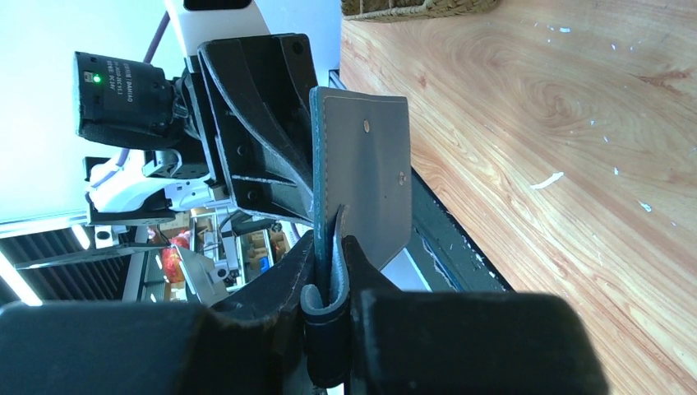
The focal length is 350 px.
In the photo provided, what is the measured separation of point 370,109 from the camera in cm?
15.9

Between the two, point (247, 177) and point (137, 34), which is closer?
point (247, 177)

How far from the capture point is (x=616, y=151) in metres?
0.21

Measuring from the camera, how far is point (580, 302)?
25.6 cm

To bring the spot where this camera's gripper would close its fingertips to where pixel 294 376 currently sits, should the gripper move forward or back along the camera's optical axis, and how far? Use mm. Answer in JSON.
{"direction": "back", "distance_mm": 71}

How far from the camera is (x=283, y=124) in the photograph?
21.4 centimetres

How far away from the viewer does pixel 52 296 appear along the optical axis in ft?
9.99

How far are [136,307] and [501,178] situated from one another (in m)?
0.33

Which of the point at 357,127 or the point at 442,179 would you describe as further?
the point at 442,179

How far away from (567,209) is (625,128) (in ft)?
0.23

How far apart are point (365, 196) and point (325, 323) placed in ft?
0.28

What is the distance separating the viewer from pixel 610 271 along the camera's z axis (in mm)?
231

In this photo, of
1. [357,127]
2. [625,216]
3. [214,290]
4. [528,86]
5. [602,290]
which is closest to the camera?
[357,127]

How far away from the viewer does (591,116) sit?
0.23 metres

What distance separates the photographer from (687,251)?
18.7 cm

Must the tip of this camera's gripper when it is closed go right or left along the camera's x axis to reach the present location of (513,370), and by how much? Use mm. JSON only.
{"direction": "right", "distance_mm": 20}

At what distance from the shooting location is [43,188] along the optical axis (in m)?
0.78

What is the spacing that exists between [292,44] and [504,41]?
0.18m

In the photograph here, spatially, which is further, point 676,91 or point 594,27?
point 594,27

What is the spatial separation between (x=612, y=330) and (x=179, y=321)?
0.29 m

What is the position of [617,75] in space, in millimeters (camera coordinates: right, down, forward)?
(162, -71, 208)

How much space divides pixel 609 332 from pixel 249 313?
10.60 inches

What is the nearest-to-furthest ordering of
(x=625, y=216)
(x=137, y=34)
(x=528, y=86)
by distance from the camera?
(x=625, y=216) → (x=528, y=86) → (x=137, y=34)

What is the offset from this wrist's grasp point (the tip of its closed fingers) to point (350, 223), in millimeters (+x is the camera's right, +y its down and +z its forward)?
(8, -7, -7)

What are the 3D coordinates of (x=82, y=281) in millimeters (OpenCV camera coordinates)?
(-2631, 856, 3499)

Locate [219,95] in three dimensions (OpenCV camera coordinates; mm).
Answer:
(-71, -57, 199)

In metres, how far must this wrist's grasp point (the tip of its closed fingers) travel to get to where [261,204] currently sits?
0.09
